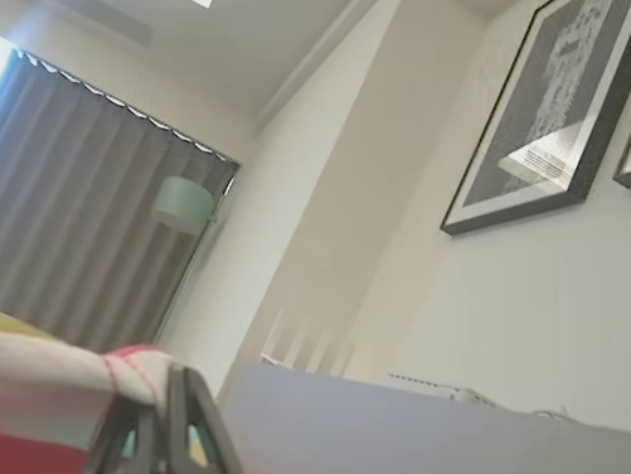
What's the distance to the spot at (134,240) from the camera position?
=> 360 centimeters
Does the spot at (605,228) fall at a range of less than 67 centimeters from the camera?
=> no
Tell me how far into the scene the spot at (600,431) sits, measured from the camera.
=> 59 centimeters
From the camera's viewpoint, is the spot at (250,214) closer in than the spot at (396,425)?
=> no
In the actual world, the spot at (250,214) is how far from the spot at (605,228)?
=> 174 centimeters
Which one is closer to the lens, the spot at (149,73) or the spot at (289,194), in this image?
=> the spot at (289,194)
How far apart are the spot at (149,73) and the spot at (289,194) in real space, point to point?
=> 200 centimeters
